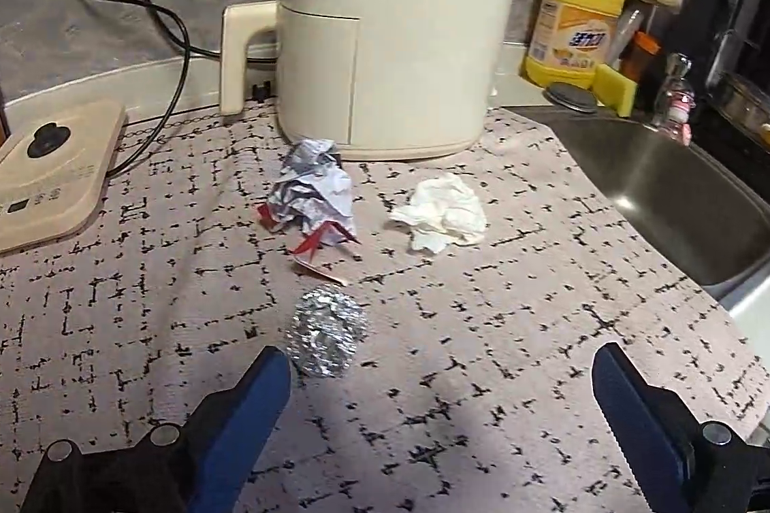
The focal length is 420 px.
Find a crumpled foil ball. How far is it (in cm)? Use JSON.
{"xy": [325, 333], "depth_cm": 20.3}
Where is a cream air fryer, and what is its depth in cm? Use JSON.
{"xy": [402, 26], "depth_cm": 28.6}
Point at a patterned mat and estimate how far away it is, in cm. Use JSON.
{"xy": [440, 448], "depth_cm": 19.7}
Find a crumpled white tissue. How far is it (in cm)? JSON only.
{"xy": [443, 213], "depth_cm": 31.7}
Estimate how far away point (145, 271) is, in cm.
24.1
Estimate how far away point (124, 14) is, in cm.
33.5
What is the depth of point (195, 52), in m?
0.404
